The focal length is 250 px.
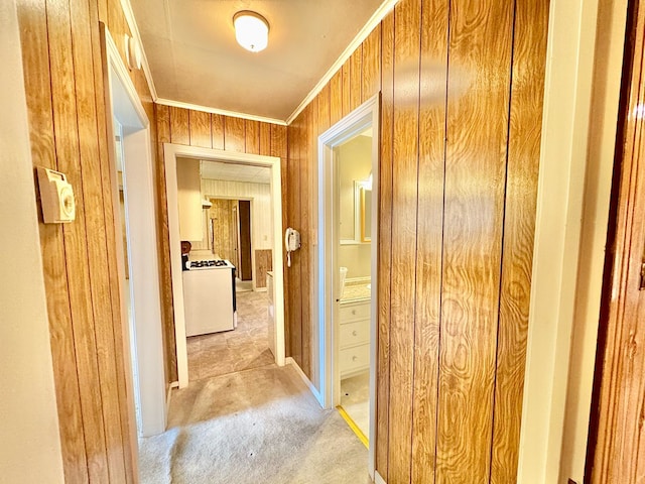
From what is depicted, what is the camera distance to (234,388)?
2.29 m

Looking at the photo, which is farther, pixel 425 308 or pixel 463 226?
pixel 425 308

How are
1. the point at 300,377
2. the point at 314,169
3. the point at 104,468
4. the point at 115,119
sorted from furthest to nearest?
1. the point at 300,377
2. the point at 314,169
3. the point at 115,119
4. the point at 104,468

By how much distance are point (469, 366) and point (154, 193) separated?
216cm

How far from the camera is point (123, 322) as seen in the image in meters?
1.06

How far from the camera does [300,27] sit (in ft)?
4.37

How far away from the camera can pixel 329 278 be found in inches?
76.2

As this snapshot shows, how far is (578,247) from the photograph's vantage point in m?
0.51

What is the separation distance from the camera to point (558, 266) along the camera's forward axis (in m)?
0.54

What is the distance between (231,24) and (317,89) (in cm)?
75

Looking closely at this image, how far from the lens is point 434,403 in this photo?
1055mm

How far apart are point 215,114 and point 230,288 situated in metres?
2.26

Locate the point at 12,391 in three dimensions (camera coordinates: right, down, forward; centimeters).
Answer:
(-46, 22, 37)

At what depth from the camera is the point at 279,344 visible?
2643 mm

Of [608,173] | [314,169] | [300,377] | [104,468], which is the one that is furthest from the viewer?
[300,377]

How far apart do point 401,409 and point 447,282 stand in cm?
72

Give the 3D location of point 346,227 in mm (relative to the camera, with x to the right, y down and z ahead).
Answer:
(273, -168, 2906)

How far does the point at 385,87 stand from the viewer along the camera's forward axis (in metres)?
1.27

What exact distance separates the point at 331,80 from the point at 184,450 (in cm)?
267

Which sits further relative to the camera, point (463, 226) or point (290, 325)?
point (290, 325)

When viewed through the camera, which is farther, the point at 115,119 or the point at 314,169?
the point at 314,169

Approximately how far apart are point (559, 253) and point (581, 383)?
27 centimetres

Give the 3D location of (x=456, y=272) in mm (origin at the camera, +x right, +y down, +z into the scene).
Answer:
(503, 116, 949)
